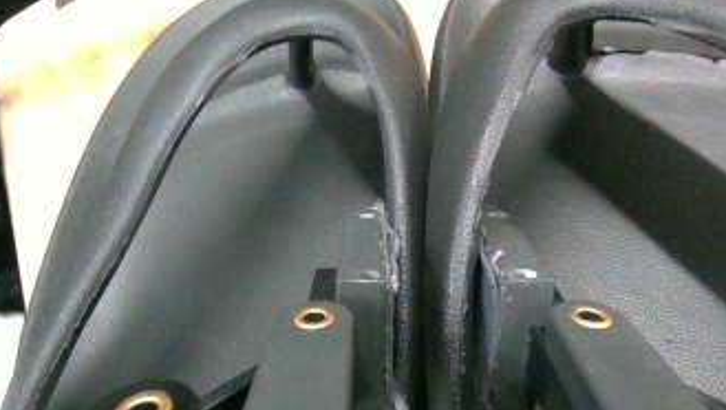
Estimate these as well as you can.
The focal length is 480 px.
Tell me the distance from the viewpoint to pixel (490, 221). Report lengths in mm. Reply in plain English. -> The distance from the camera to pixel (490, 221) is 94 millimetres.
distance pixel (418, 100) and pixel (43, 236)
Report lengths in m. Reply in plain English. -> A straight line from pixel (418, 100) to pixel (43, 236) would be 0.237 metres long.
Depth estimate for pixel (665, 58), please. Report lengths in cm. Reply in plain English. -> From the viewpoint of this photo, pixel (665, 58) is 17.3 centimetres away.
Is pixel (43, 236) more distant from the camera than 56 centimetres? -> No
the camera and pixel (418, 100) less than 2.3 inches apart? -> No
